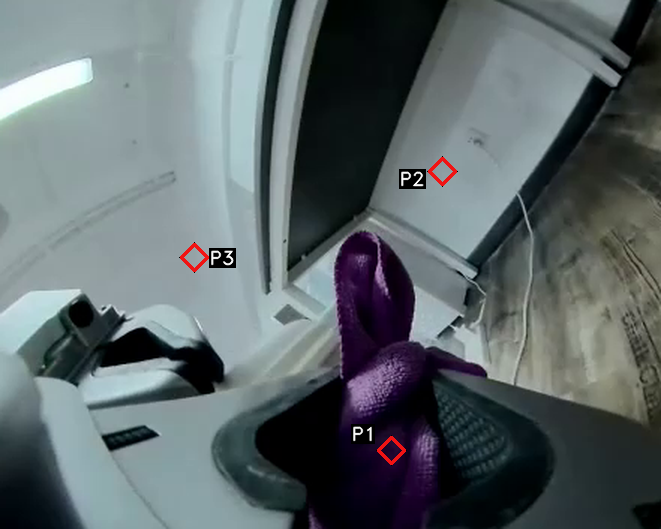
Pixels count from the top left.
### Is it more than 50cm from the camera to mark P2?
Yes

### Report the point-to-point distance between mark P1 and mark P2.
112.3cm

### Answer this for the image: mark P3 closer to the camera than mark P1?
No

